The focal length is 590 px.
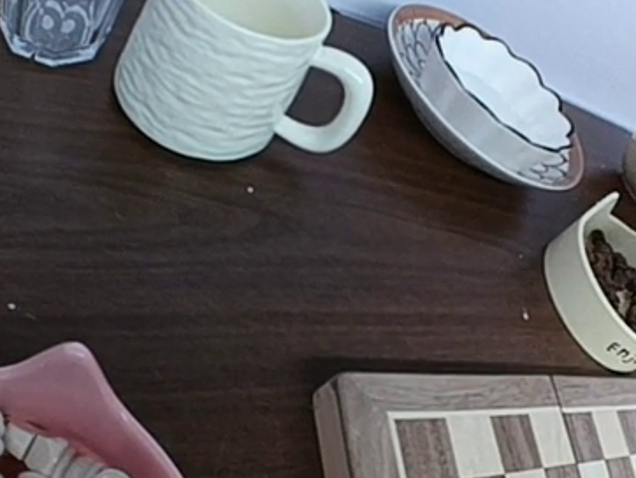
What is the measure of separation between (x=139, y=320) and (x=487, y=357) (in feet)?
0.67

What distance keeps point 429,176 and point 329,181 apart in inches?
3.63

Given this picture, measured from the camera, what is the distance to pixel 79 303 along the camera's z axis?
0.785 ft

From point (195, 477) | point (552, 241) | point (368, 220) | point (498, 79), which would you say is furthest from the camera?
point (498, 79)

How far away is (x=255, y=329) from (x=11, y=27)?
215mm

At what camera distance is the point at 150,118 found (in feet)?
0.97

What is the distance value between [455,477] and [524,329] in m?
0.15

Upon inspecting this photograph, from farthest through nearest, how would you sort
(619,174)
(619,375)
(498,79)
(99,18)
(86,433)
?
(619,174) → (498,79) → (619,375) → (99,18) → (86,433)

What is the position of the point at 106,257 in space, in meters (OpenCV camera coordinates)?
(-0.096, 0.007, 0.258)

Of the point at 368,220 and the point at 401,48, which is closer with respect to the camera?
the point at 368,220

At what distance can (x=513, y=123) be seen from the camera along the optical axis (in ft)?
1.61

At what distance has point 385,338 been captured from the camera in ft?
1.01

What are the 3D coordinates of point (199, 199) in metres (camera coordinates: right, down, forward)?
(-0.061, -0.021, 0.303)

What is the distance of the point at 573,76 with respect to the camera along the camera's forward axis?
658 mm

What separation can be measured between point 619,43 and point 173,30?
1.878 ft

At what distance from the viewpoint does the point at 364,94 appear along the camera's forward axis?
30.9cm

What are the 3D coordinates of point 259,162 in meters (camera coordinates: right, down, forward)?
(-0.034, -0.044, 0.338)

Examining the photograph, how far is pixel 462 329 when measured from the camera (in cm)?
34.1

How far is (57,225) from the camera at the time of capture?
25.4 centimetres

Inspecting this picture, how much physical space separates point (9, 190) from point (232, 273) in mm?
116

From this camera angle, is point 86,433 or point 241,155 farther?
point 241,155

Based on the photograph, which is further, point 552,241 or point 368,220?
point 552,241

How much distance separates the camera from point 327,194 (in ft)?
1.15
